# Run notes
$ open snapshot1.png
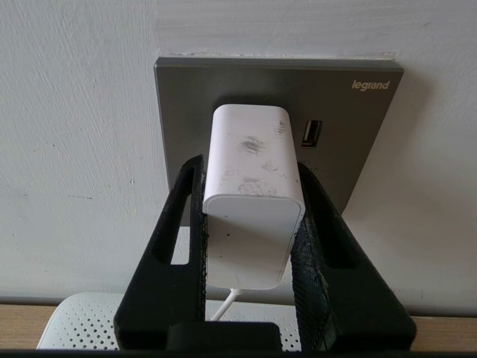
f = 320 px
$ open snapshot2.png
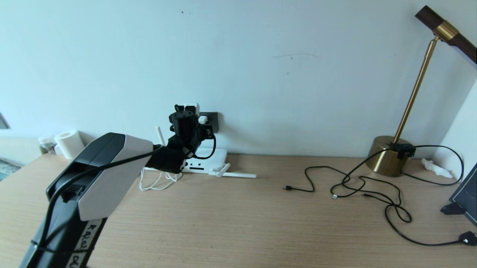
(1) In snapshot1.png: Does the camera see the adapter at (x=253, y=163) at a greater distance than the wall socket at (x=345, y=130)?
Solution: No.
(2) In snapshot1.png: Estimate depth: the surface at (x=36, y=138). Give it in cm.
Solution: Approx. 13.8 cm.
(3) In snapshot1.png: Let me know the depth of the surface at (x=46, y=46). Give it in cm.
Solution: Approx. 11.1 cm.
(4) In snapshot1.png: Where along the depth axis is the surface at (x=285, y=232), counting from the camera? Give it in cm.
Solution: Approx. 10.4 cm.
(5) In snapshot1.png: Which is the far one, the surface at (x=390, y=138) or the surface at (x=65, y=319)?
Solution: The surface at (x=65, y=319).
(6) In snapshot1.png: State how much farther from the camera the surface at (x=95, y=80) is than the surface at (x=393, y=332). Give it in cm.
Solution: Approx. 5.2 cm.
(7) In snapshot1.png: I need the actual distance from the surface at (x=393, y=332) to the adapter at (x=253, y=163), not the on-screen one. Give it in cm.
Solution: Approx. 5.6 cm.
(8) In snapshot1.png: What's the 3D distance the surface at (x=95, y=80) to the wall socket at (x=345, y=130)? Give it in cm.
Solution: Approx. 9.8 cm.
